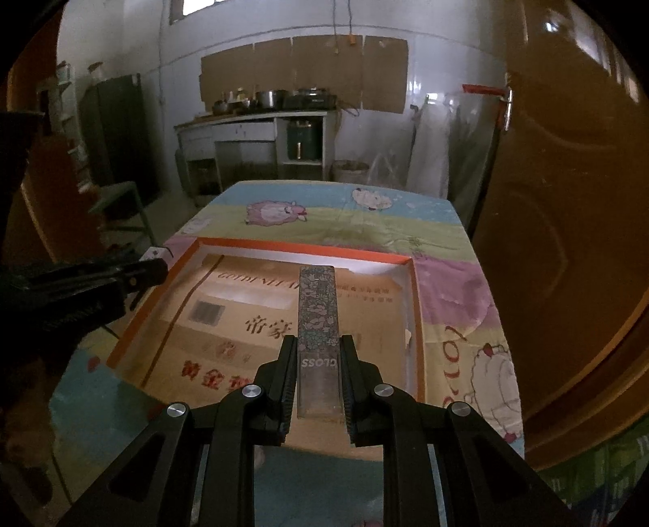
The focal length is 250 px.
1. So which is further, the point at (377, 111) or the point at (412, 371)?
the point at (377, 111)
2. Q: distance between the point at (233, 128) and the point at (316, 80)?
0.8 metres
3. Find the distance between the point at (323, 432) and the point at (418, 80).
2.1 metres
